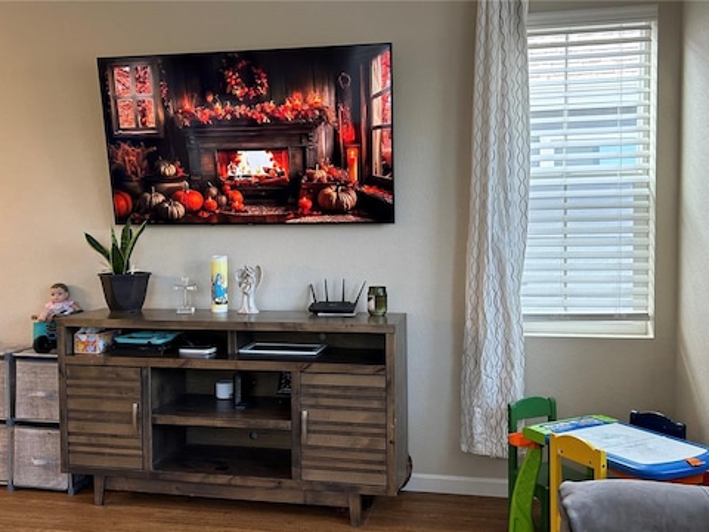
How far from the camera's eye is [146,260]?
348cm

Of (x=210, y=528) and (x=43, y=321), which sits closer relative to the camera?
(x=210, y=528)

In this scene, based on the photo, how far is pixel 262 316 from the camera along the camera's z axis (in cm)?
313

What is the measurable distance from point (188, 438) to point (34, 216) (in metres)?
1.35

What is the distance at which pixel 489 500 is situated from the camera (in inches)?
127

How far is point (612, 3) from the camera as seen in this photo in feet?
10.1

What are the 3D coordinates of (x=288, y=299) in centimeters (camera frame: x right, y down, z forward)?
(-31, 16, 337)

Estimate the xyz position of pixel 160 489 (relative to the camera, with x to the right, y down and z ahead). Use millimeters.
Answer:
(-846, 974, 3106)

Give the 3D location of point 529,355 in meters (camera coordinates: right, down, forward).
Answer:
(0.78, 0.40, 3.21)

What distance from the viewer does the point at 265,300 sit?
339 cm

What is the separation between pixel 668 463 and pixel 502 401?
2.93 feet

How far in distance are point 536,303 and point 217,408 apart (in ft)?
4.90

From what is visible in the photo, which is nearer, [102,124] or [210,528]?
[210,528]

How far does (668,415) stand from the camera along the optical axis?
123 inches

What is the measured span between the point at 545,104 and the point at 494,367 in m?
1.17

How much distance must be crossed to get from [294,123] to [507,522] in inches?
76.1

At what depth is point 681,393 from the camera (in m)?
3.04

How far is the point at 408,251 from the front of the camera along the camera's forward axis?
3.27 m

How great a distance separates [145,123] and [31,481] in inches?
68.8

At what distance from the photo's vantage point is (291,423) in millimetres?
2935
